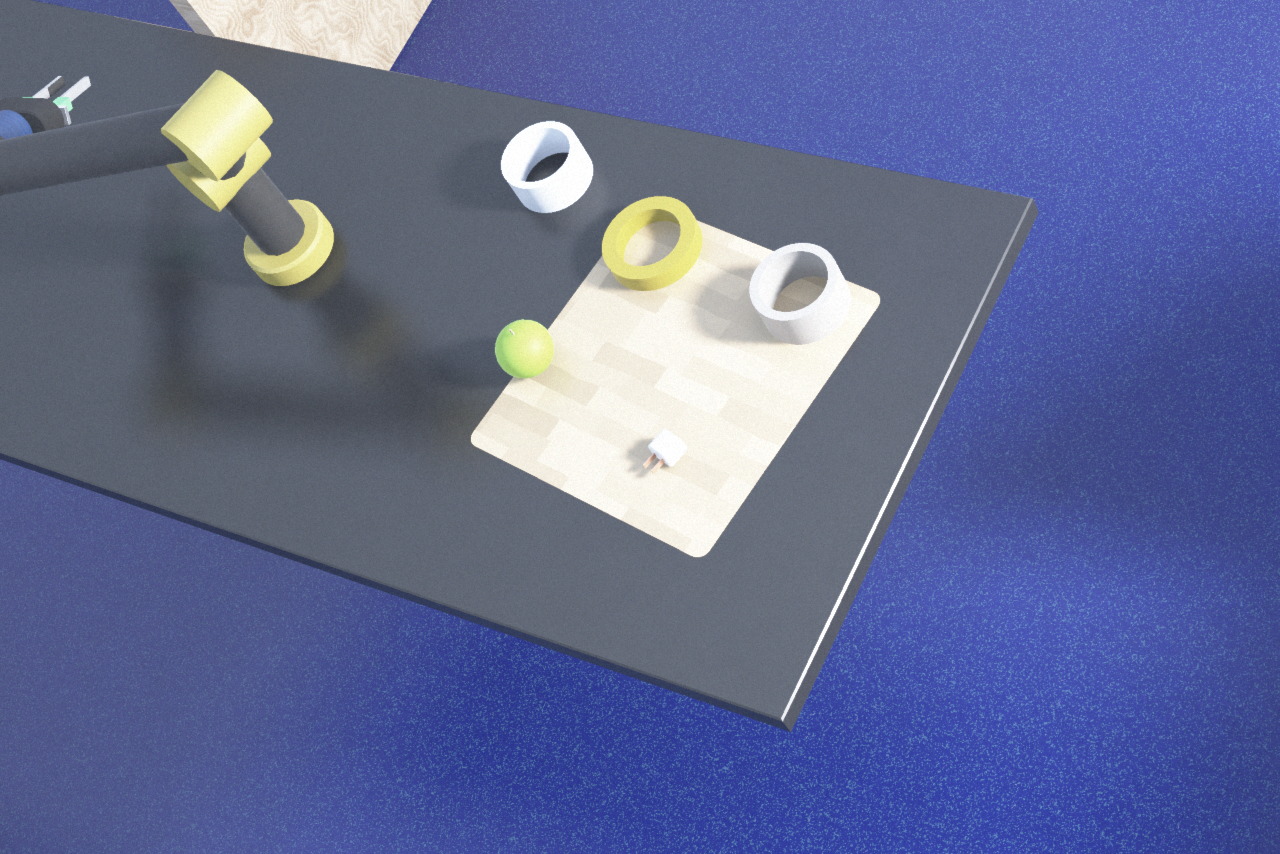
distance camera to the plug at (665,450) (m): 2.47
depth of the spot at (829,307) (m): 2.46
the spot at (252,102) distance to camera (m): 2.50
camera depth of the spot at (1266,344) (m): 3.21
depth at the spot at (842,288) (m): 2.48
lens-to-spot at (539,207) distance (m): 2.72
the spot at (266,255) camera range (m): 2.80
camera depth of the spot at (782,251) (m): 2.51
